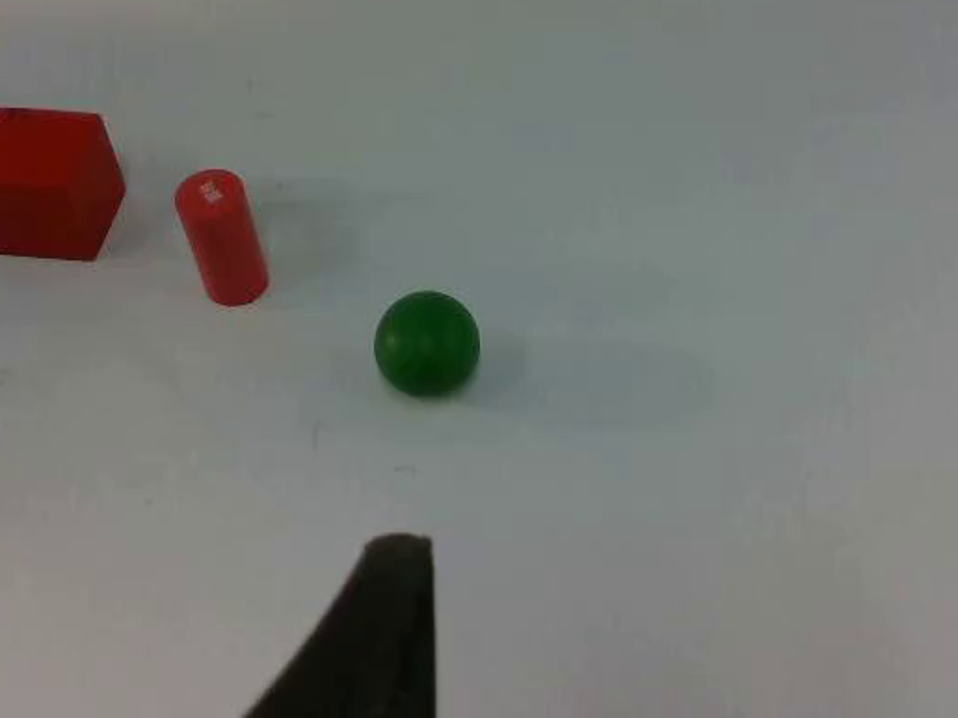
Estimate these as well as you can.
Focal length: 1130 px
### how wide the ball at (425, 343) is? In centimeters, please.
~4.2 centimeters

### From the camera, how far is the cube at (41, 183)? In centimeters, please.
~49.3 centimeters

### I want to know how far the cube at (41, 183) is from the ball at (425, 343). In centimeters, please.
~18.6 centimeters

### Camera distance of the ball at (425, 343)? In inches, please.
~17.7 inches

